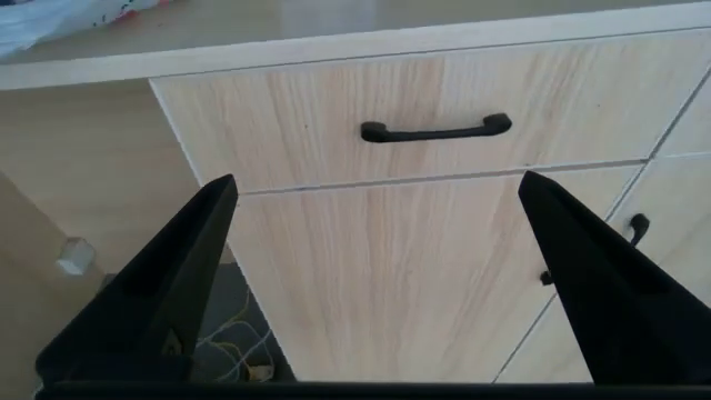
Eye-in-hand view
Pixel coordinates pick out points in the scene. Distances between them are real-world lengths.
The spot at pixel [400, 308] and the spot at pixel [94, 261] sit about 1.159 metres from each other.
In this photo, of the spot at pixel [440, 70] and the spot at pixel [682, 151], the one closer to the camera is the spot at pixel [440, 70].
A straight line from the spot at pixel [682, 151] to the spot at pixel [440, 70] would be 0.358 metres long.
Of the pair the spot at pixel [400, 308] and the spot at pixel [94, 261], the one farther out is the spot at pixel [94, 261].
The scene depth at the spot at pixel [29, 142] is 0.882 metres.
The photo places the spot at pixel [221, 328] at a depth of 1.097 metres.
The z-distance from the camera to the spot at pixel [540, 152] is 0.388 metres.
